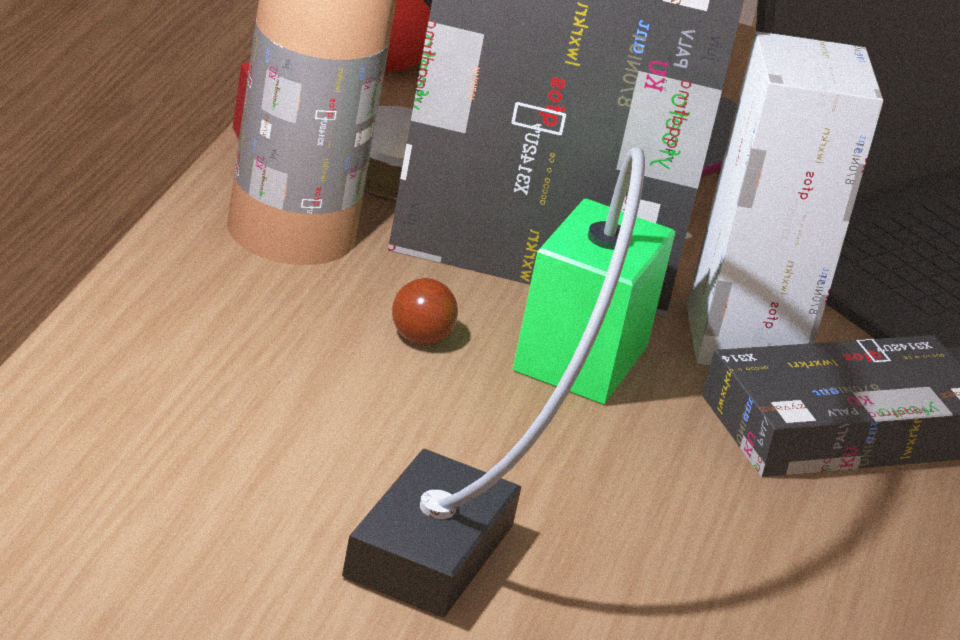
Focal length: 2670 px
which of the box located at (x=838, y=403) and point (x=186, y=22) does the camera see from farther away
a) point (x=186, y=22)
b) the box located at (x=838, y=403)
a

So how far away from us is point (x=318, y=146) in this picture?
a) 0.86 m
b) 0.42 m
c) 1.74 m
c

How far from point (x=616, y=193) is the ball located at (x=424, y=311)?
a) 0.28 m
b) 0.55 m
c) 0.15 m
c

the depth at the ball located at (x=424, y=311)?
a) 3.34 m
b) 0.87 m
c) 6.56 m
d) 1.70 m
d

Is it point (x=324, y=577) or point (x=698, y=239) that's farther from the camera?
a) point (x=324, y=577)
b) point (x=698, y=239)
b

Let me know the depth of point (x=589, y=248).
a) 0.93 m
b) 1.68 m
b

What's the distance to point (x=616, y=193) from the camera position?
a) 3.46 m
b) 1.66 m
b

